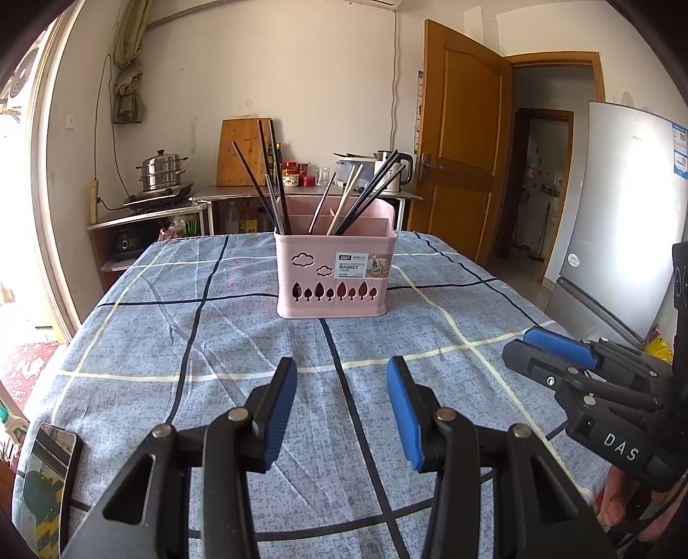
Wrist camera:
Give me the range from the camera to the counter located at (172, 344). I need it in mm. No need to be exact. That's 264 millimeters.
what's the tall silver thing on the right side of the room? it's a fridge.
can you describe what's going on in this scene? it's a kitchen or dining area with a table covered in a blue-grey checked cloth, and a pink basket of chopsticks sits on it. black gripper jaws with blue pads reach in from the bottom, and a hand is holding another gripper at the right. behind the table there's a counter with cookware, an open wooden door and a tall silver fridge.
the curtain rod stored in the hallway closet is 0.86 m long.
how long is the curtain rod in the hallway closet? the curtain rod is 0.86 m long.
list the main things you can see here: table, pink basket, chopsticks, grippers, phone, fridge, door, steamer pot, cutting board
